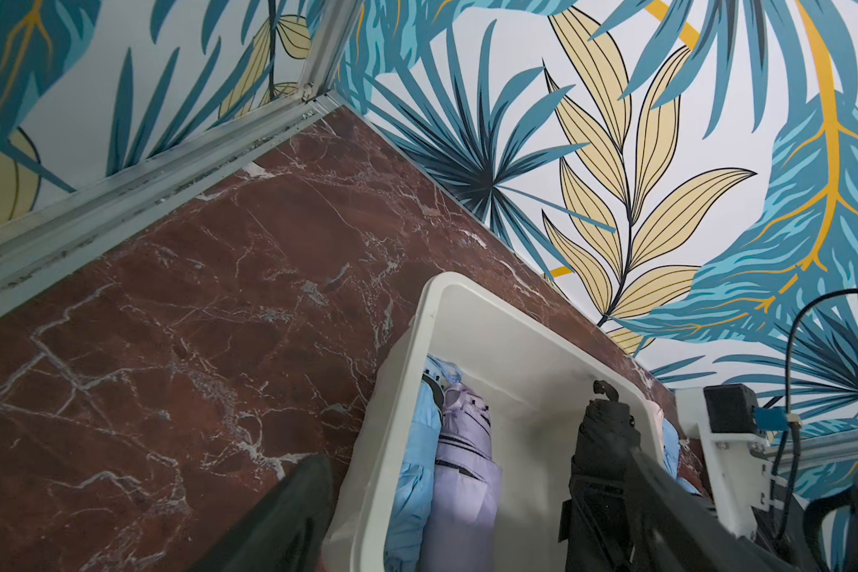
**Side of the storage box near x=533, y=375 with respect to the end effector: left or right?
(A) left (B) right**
B

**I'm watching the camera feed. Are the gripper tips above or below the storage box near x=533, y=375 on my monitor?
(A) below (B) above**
A

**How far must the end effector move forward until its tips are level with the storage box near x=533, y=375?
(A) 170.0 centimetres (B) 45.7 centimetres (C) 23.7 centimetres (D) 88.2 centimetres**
C

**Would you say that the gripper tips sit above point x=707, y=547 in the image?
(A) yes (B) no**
A

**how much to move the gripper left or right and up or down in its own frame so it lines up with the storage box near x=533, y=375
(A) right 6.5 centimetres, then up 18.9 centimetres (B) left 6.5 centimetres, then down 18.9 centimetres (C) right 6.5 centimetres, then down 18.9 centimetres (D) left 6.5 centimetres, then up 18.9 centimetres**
C

